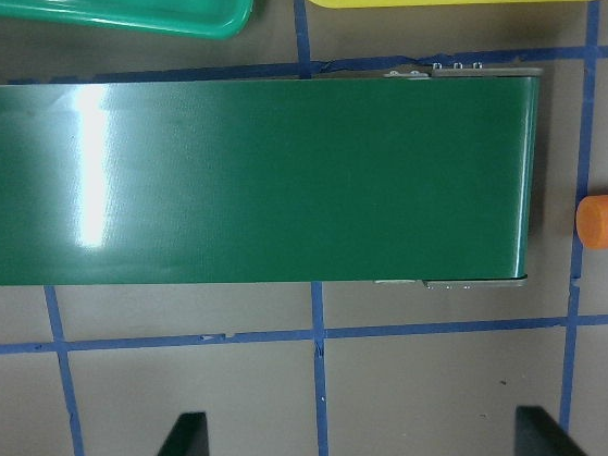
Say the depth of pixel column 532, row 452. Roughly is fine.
13 centimeters
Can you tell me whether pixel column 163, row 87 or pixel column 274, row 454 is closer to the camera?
pixel column 163, row 87
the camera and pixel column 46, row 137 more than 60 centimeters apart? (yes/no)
no
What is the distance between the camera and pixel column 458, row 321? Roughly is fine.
47 centimeters
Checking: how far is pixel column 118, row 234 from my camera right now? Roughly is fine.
39 centimeters
